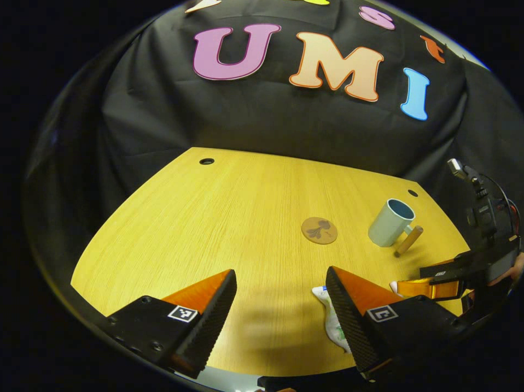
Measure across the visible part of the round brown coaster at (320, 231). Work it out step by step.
True size ≈ 8.7 cm
Edge pixels: (301, 226), (337, 235)
Size in the image = √((337 - 301)² + (235 - 226)²) = 37 px
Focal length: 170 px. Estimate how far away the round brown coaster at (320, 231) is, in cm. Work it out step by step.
Distance = focal length · true size / size in the image = 170 · 8.7 / 37 = 40.0 cm
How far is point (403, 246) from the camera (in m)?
0.299
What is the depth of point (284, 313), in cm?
22.4
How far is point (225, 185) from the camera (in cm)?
47.1
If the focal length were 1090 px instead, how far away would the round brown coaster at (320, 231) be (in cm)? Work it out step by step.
Distance = focal length · true size / size in the image = 1090 · 8.7 / 37 = 256.3 cm
